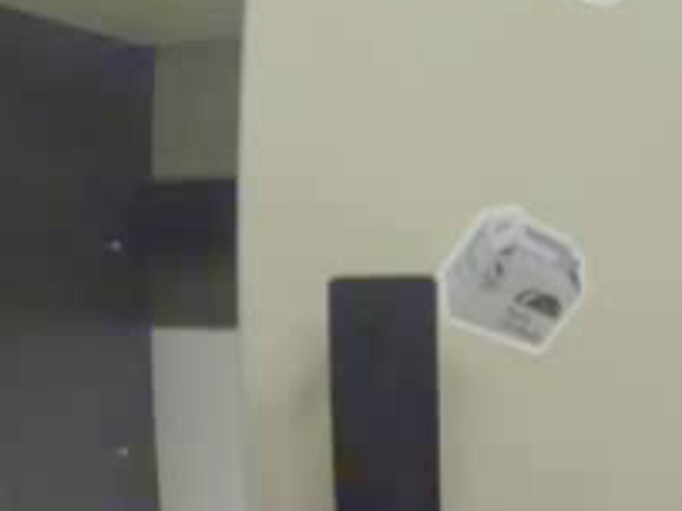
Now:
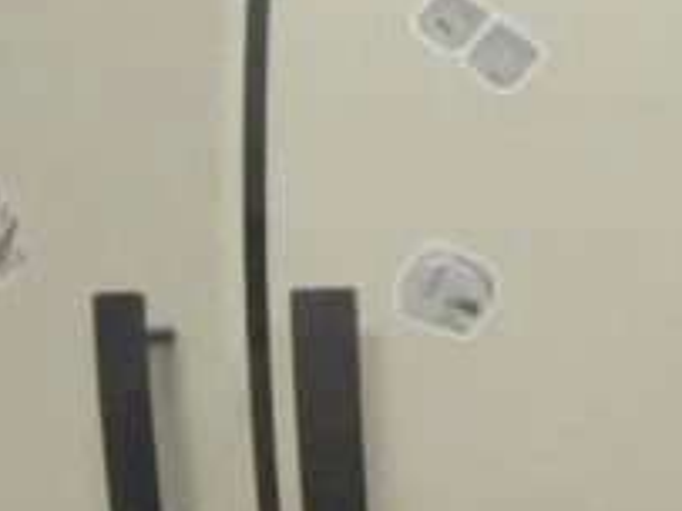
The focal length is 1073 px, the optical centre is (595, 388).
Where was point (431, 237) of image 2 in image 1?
[501, 204]
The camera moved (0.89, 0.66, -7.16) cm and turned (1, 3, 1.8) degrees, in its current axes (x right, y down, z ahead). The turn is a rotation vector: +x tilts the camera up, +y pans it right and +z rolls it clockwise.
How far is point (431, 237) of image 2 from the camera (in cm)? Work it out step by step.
Same point in image 1: (501, 204)
Lens distortion: too large to triangulate
Estimated depth ≈ 46.1 cm
